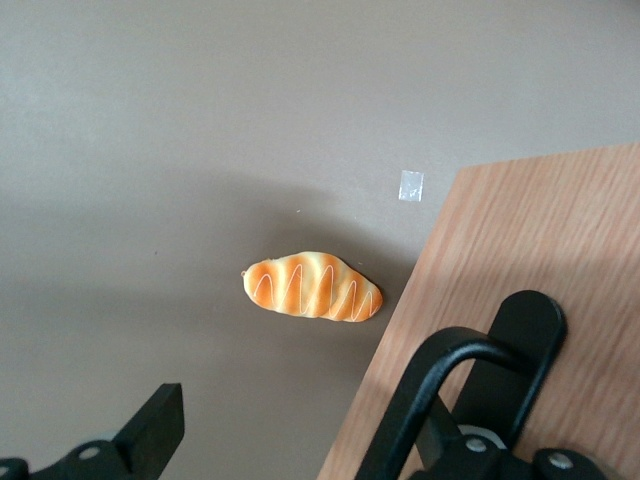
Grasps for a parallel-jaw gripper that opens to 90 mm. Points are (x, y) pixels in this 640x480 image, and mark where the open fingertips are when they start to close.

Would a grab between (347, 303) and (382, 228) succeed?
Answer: No

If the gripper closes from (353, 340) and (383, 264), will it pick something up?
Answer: No

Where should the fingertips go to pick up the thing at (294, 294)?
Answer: [[308, 322], [321, 241]]

